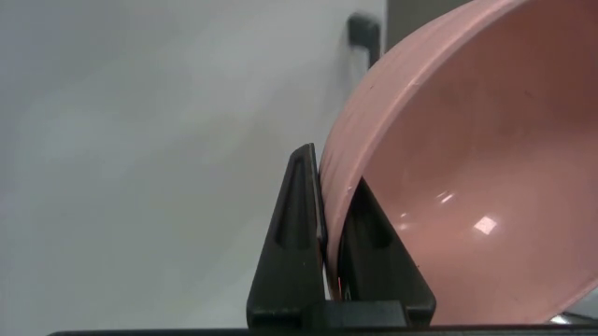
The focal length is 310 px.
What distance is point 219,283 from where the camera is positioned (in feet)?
0.931

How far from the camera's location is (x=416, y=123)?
132 millimetres

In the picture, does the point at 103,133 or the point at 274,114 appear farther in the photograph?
the point at 274,114

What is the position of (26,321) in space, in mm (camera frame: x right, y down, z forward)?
(-160, 88, 176)

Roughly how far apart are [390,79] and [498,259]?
4.90 inches

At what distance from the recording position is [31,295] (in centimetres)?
17.0

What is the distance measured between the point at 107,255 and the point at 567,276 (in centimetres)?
24.8

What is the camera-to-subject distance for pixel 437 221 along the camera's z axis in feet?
0.509

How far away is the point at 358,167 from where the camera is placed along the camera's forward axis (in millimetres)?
73

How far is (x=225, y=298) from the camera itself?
11.98 inches

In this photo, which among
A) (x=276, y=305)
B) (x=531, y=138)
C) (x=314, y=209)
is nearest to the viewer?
(x=276, y=305)

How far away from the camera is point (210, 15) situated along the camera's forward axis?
15.8 cm

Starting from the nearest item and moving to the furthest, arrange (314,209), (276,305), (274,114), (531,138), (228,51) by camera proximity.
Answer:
(276,305) → (314,209) → (531,138) → (228,51) → (274,114)

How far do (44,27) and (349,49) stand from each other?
190 mm

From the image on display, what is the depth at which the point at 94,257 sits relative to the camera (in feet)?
0.604

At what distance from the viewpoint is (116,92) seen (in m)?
0.147

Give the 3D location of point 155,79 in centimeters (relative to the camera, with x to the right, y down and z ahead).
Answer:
(-7.4, -4.6, 15.6)

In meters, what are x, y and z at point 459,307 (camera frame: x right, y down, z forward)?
(0.074, 0.065, 0.143)

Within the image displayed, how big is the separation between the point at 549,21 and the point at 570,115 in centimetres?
4.8

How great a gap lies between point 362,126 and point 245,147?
0.154 m

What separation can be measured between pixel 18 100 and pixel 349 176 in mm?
141

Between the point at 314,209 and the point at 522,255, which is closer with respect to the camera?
the point at 314,209

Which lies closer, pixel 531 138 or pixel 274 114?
pixel 531 138
